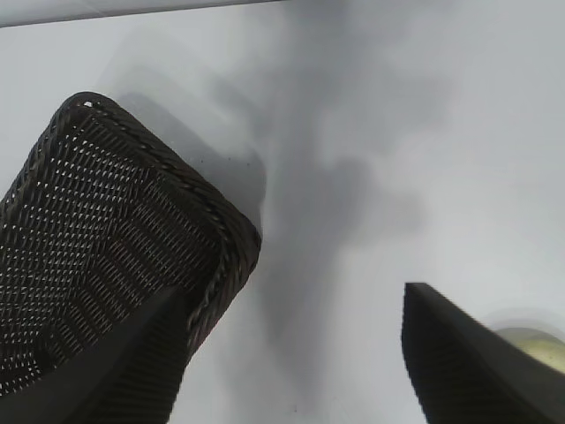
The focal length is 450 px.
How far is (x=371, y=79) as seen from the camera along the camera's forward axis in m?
0.342

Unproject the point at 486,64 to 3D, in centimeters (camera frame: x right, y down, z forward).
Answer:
(13.7, -9.4, 31.0)

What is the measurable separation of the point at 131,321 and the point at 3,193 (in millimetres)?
466

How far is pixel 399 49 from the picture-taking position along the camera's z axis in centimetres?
33.8

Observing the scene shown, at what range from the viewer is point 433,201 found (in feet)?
1.007

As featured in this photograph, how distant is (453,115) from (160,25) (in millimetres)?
291

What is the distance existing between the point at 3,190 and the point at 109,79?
167 millimetres

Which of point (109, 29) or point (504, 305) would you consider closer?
point (504, 305)

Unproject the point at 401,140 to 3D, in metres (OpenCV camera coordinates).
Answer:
(0.083, -0.044, 0.324)

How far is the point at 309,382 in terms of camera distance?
0.318 metres

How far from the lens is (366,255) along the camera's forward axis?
0.318 metres

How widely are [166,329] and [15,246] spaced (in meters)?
0.292

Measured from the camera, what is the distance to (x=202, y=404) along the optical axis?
347 millimetres

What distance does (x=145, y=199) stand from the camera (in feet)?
1.312

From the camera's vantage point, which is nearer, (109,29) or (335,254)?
(335,254)

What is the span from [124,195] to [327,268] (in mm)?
194

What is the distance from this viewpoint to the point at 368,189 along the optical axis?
1.071 ft

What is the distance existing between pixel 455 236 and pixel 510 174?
52mm

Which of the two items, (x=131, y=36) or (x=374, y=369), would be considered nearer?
(x=374, y=369)

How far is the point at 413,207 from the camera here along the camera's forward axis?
31.1 centimetres

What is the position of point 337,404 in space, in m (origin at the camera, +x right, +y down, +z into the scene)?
(0.035, 0.137, 0.308)
